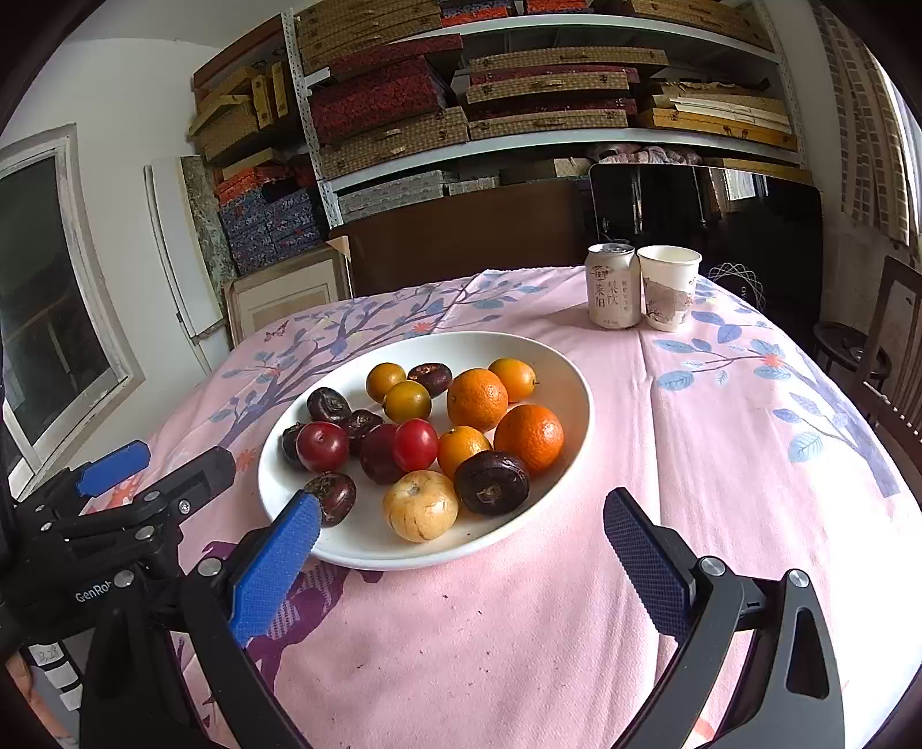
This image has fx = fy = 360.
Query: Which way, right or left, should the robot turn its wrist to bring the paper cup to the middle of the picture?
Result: Right.
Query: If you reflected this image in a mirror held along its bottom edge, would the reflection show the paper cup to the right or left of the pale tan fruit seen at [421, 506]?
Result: Right.
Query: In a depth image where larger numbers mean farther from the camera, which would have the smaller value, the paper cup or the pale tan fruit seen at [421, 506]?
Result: The pale tan fruit.
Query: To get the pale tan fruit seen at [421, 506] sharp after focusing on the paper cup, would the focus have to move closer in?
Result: Yes.
